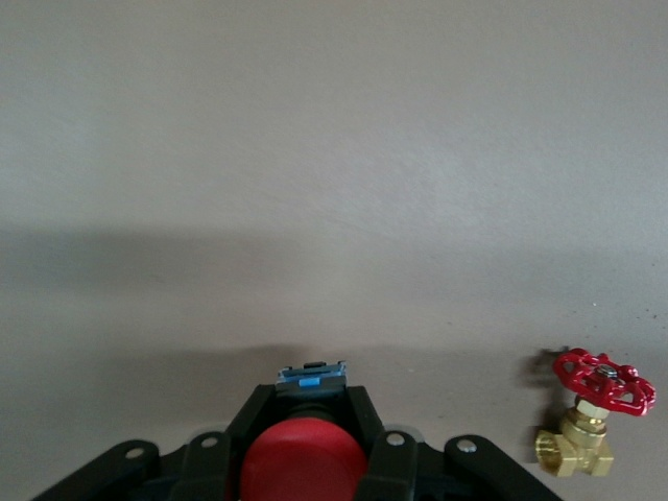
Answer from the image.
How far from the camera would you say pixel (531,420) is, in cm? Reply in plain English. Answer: Roughly 25.6 cm from the viewpoint.
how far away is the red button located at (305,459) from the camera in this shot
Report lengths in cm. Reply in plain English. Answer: Roughly 11.4 cm.
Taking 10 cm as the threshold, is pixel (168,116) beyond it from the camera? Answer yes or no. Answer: Yes.
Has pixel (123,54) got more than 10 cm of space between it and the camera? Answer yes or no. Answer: Yes.
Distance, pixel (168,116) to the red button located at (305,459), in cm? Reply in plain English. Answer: ~17.7 cm
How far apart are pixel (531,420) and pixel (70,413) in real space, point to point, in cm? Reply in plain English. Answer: Roughly 27.0 cm.
